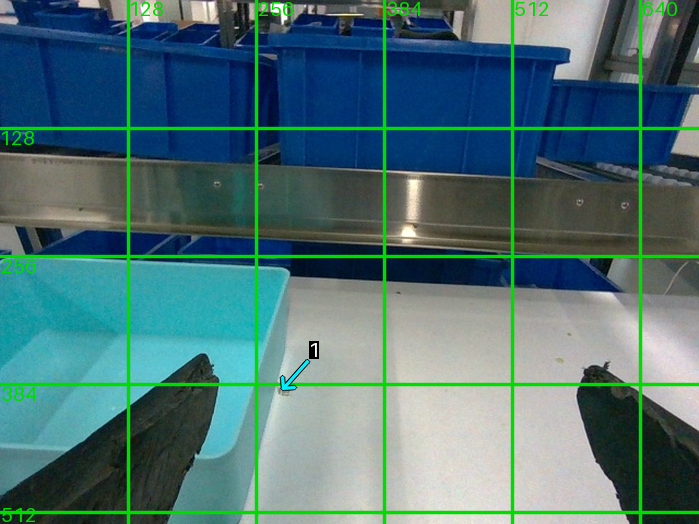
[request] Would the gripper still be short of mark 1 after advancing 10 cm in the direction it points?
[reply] Yes
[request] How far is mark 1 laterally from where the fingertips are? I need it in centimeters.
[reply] left by 9.1
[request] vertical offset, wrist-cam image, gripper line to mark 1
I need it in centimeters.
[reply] down by 26.9
